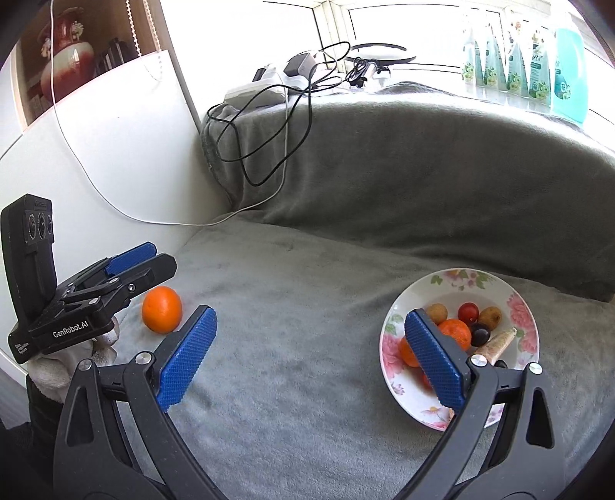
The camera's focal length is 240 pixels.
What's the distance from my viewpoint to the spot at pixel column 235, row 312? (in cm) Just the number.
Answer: 30.1
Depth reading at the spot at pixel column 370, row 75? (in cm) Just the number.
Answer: 39.4
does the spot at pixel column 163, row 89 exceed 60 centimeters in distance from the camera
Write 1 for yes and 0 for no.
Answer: 0
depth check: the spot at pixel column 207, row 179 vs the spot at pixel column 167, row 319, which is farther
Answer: spot at pixel column 207, row 179
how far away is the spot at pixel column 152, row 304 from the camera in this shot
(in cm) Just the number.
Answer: 27.5
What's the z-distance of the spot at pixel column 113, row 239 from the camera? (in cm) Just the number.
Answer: 30.9
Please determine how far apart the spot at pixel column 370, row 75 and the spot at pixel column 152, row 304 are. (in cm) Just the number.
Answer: 57.2
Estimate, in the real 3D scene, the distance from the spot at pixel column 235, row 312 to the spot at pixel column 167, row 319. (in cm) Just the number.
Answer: 10.5
